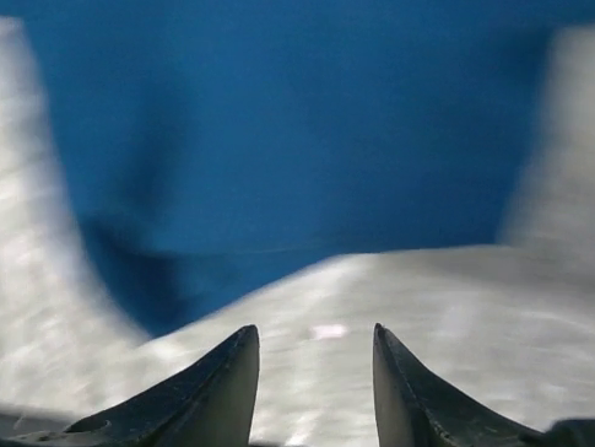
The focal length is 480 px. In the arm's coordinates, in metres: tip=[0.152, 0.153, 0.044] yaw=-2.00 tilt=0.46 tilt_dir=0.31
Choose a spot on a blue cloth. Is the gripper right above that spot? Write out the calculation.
Blue cloth: at (252, 134)
Spot straight below the gripper: (354, 273)
Error right in the image: about -0.032 m
Error up in the image: about 0.053 m
Image right, in the arm's axes = (cos(yaw), sin(yaw)) = (cos(-2.00), sin(-2.00)) = (-0.416, -0.909)
Image up, in the arm's axes = (-sin(yaw), cos(yaw)) = (0.909, -0.416)
Move = error right * image right + error up * image up = -0.032 * (-0.416, -0.909) + 0.053 * (0.909, -0.416) = (0.061, 0.007) m
Target = tip + move = (0.152, 0.153) + (0.061, 0.007) = (0.213, 0.160) m
Distance to move = sqrt(0.061^2 + 0.007^2) = 0.061 m
Lined up (within 0.02 m)? 0.061 >= 0.02, so no
